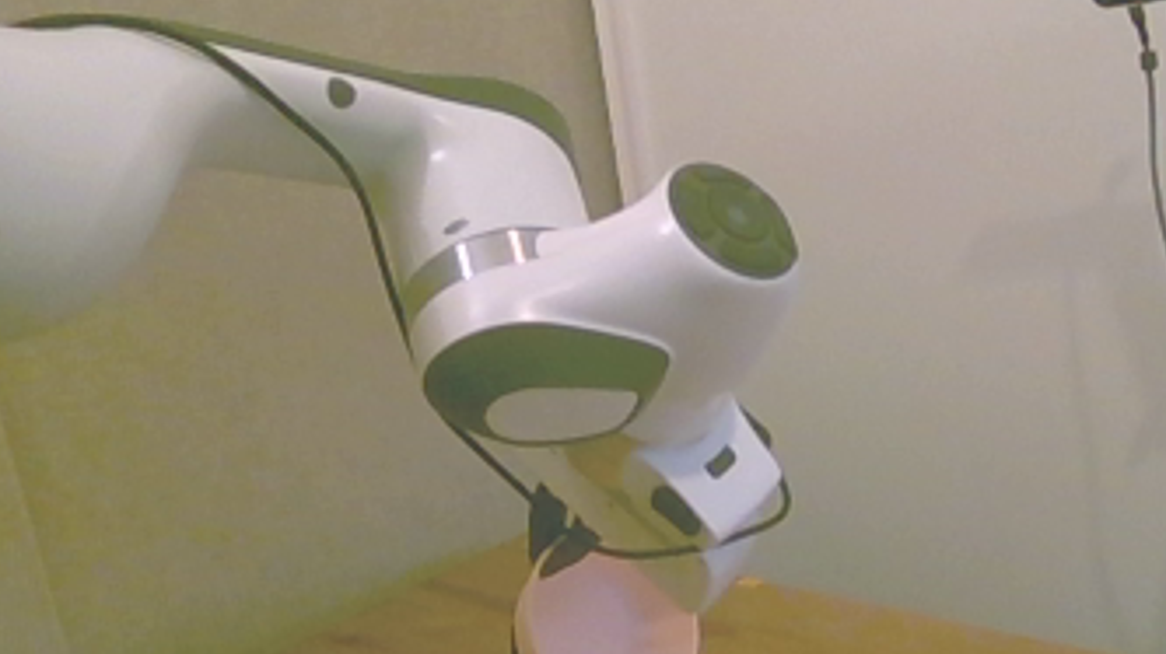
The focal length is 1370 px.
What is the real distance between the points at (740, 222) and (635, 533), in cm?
22.8
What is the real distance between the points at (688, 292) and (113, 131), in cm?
23.9
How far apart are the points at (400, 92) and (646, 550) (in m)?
0.29
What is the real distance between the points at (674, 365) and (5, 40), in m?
0.30
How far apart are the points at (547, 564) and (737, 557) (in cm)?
16.5
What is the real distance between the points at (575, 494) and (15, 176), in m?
0.40
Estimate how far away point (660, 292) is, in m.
0.60
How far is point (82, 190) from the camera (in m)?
0.45
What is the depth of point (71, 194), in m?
0.45
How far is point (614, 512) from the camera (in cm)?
77.2
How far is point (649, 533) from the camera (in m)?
0.76
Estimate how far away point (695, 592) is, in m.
0.76
